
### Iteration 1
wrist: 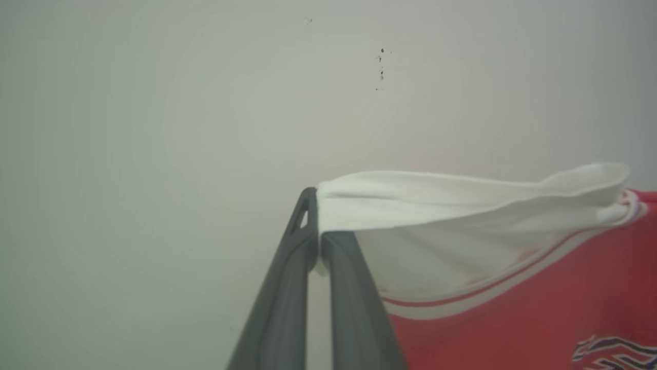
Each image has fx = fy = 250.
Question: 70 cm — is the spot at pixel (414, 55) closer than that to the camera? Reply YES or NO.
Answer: YES.


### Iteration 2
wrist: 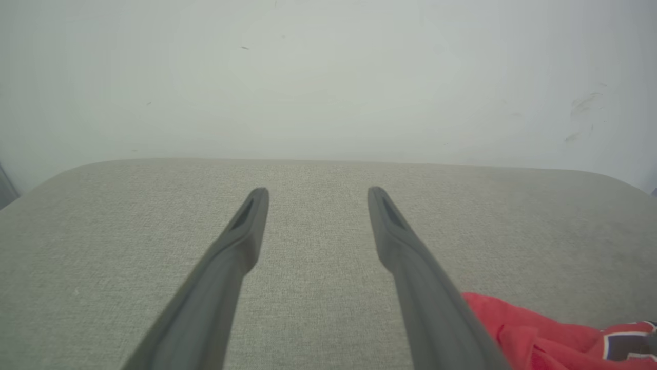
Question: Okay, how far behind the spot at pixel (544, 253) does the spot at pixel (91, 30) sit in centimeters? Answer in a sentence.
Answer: Along the optical axis, the spot at pixel (91, 30) lies beyond the spot at pixel (544, 253) by 16.9 cm.

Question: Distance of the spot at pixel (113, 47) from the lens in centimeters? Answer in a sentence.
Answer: Relative to the camera, the spot at pixel (113, 47) sits at a depth of 46.1 cm.

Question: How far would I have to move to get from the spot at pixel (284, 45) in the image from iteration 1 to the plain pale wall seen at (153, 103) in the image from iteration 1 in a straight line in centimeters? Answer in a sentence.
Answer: The 3D distance between the spot at pixel (284, 45) in the image from iteration 1 and the plain pale wall seen at (153, 103) in the image from iteration 1 comes to 19.9 cm.


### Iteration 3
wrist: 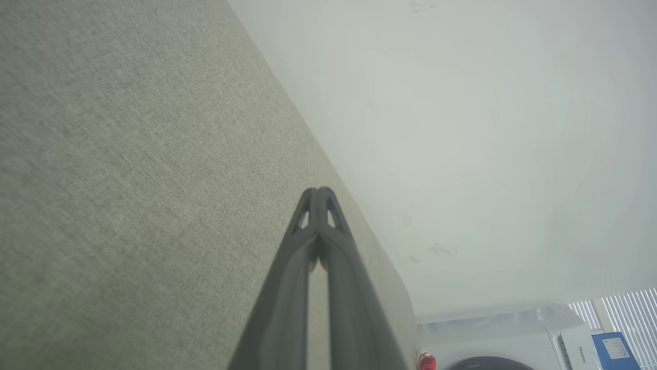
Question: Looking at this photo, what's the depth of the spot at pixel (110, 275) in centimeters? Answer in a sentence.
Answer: The distance between the lens and the spot at pixel (110, 275) is 12.3 cm.

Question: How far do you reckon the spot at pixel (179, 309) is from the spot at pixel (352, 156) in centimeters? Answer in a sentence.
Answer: distance from the spot at pixel (179, 309) to the spot at pixel (352, 156) is roughly 56.8 cm

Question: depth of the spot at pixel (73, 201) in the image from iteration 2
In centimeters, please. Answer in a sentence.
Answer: Looking through the camera, the spot at pixel (73, 201) in the image from iteration 2 is about 30.2 cm away.

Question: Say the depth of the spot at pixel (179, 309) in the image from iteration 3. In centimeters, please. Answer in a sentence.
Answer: The camera's distance to the spot at pixel (179, 309) in the image from iteration 3 comes out to 14.8 cm.

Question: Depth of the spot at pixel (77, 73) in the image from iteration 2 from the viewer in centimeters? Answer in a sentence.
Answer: Along the camera's viewing axis, the spot at pixel (77, 73) in the image from iteration 2 is 47.6 cm out.

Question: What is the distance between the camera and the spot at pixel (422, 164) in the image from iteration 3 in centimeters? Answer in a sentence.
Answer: The scene depth at the spot at pixel (422, 164) in the image from iteration 3 is 67.7 cm.

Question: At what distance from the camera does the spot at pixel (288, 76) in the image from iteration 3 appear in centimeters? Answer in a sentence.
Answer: The distance between the lens and the spot at pixel (288, 76) in the image from iteration 3 is 57.0 cm.

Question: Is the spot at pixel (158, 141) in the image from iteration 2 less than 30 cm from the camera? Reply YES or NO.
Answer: NO.

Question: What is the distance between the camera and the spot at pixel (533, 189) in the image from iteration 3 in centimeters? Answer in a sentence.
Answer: The distance between the lens and the spot at pixel (533, 189) in the image from iteration 3 is 69.8 cm.

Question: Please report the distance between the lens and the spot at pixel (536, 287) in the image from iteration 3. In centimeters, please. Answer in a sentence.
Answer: The camera sees the spot at pixel (536, 287) in the image from iteration 3 at a depth of 94.3 cm.

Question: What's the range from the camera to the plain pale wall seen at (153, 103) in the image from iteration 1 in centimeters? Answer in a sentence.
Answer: The distance from the camera to the plain pale wall seen at (153, 103) in the image from iteration 1 is 34.2 cm.

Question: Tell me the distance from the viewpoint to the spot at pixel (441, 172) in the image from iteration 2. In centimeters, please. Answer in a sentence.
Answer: Measured from the camera, the spot at pixel (441, 172) in the image from iteration 2 is 43.6 cm away.

